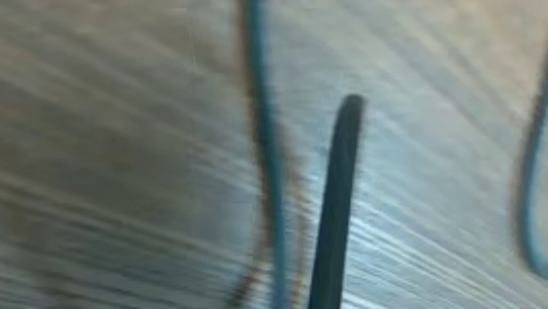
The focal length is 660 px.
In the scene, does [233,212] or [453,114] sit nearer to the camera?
[233,212]

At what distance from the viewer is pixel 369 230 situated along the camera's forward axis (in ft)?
0.628

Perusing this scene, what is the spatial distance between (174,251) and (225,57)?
44mm

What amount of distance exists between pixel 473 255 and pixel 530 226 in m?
0.038

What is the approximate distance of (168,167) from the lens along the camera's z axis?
0.143 metres

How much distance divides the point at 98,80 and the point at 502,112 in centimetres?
14.7

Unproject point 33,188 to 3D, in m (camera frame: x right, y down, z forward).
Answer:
(-0.044, 0.006, 0.125)

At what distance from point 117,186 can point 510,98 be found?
14.6 cm

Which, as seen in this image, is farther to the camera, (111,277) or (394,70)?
(394,70)

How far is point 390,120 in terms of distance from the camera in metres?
0.186

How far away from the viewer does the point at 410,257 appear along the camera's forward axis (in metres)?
0.208

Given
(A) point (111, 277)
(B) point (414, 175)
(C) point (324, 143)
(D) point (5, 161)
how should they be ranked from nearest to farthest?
(D) point (5, 161), (A) point (111, 277), (C) point (324, 143), (B) point (414, 175)

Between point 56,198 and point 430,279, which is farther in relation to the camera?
point 430,279

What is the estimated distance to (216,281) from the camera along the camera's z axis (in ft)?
0.523

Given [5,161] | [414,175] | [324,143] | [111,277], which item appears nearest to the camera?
[5,161]

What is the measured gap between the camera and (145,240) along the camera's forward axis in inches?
5.66

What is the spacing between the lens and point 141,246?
14.3 cm

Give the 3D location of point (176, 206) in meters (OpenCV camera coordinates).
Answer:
(-0.021, 0.011, 0.147)

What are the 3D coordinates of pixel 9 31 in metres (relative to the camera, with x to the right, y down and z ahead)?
(-0.045, -0.021, 0.115)

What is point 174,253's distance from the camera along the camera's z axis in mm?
149

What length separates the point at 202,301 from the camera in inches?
6.22

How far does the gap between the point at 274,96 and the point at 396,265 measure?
7.8 centimetres
